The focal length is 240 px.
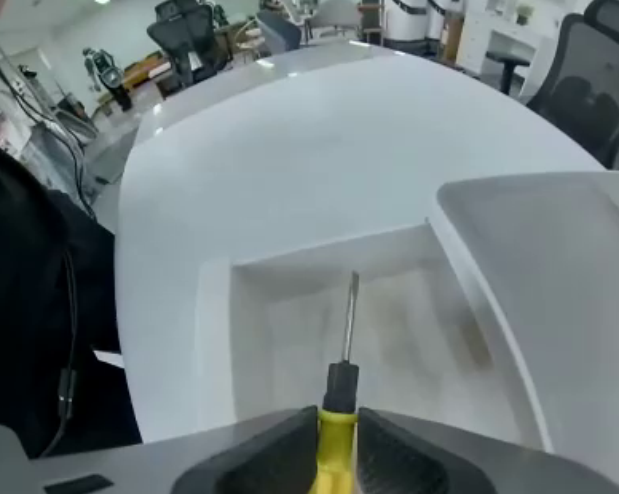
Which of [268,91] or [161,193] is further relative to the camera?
[268,91]

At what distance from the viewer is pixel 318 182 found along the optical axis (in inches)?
10.06

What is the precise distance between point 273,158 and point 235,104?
0.705 feet

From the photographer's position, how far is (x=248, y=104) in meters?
0.403

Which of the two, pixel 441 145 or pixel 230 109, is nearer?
pixel 441 145

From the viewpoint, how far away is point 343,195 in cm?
24.0

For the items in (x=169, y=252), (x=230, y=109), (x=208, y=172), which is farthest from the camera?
(x=230, y=109)

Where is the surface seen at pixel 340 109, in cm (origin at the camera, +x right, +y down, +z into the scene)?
(4.2, -20.8, 34.7)

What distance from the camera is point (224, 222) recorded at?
24.2 centimetres

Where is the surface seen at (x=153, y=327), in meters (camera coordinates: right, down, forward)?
(-0.138, 0.064, 0.187)

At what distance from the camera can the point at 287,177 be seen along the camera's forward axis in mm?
266

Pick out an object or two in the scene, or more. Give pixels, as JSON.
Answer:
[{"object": "open shallow white box", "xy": [214, 311]}, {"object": "screwdriver", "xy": [337, 469]}]

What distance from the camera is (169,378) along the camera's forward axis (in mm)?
161

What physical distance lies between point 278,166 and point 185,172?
13.0 centimetres

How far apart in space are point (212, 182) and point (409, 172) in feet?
0.731

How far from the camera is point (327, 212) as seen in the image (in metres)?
0.229

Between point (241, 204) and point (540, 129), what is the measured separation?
49.1cm

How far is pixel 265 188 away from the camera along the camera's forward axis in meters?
0.262
